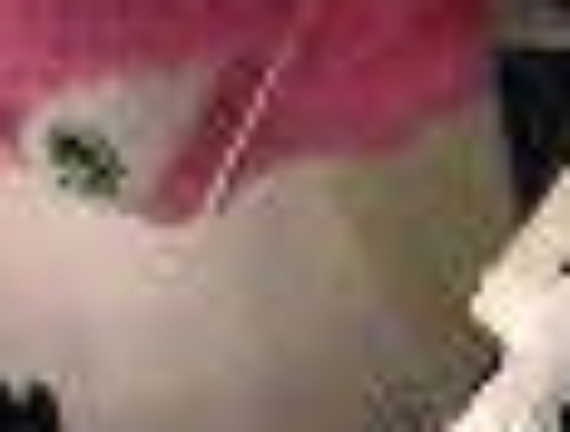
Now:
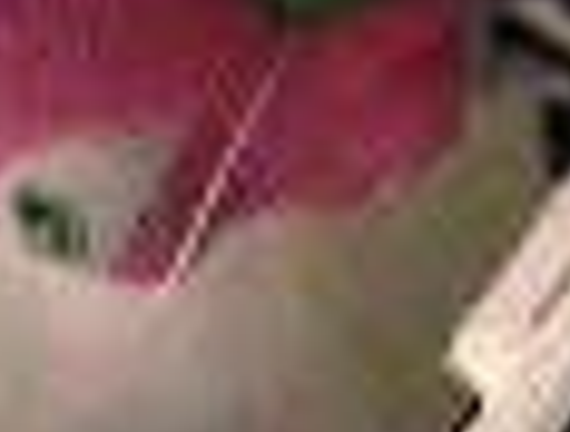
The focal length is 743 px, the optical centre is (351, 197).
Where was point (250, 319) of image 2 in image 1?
[286, 273]
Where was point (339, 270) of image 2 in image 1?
[360, 166]
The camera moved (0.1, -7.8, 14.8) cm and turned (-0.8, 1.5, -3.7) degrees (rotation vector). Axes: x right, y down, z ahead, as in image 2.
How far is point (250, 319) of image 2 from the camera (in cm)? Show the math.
Same point in image 1: (286, 273)
Lens distortion: small
Corrected for the turn = (286, 273) rotated by (0.8, -1.5, 3.7) degrees = (262, 258)
Disparity in y = 258 − 319 = -61 px
Pixels from centre = 258 − 197 = 61 px
Depth = (focal length × move down − pixels from centre × move ahead) / disparity = (743 × (-7.8) − 61 × 14.8) / (-61) = (-5795.4 − 902.8) / (-61) = -6698.2 / (-61) = 109.8 cm
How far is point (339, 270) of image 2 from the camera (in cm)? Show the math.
Same point in image 1: (360, 166)
Lens distortion: small
Corrected for the turn = (360, 166) rotated by (0.8, -1.5, 3.7) degrees = (343, 156)
Disparity in y = 156 − 270 = -114 px
Pixels from centre = 156 − 197 = -41 px
Depth = (focal length × move down − pixels from centre × move ahead) / disparity = (743 × (-7.8) − (-41) × 14.8) / (-114) = (-5795.4 − (-606.8)) / (-114) = -5188.6 / (-114) = 45.5 cm
